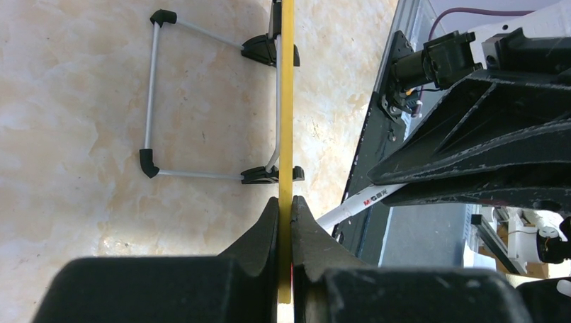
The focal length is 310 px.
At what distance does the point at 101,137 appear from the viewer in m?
0.248

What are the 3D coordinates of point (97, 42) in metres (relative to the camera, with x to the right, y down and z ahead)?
(-0.156, -0.099, 0.253)

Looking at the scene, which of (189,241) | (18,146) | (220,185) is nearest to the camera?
(18,146)

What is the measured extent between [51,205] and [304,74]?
323 mm

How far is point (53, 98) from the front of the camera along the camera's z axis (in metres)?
0.228

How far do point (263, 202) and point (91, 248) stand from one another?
0.175m

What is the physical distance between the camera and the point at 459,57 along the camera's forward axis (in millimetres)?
474

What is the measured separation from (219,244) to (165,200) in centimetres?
7.2

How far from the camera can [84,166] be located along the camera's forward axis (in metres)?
0.238

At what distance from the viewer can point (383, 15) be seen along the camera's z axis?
602 millimetres

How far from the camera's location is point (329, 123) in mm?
452

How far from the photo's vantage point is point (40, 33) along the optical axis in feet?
0.745

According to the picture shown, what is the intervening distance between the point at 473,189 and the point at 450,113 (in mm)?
48

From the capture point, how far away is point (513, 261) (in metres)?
0.952

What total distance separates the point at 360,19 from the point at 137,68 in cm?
41.4

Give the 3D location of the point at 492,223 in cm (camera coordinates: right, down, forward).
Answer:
(60.6, 18.1, 88.3)

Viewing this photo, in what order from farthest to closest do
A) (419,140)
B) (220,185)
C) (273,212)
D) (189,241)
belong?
(220,185) > (189,241) > (419,140) > (273,212)

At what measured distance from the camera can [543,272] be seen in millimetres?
1002

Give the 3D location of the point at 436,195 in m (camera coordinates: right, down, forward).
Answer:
(0.079, 0.018, 0.160)

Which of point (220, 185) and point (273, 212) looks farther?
point (220, 185)

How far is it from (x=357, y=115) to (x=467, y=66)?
185 millimetres

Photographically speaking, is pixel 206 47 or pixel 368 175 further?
pixel 206 47

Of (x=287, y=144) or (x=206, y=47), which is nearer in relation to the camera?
(x=287, y=144)
